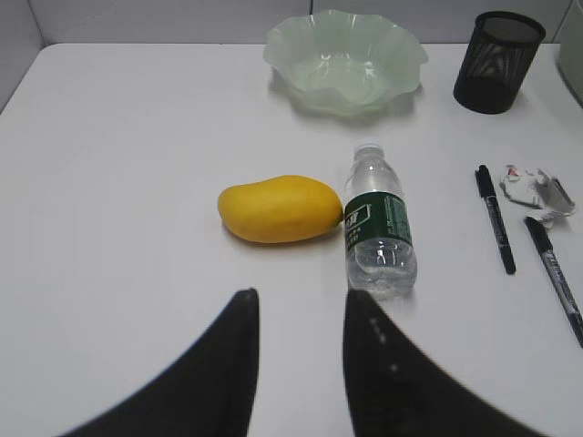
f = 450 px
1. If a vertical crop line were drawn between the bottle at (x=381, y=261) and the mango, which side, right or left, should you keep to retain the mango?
Left.
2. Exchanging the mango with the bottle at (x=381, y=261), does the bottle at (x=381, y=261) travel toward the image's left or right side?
Left.
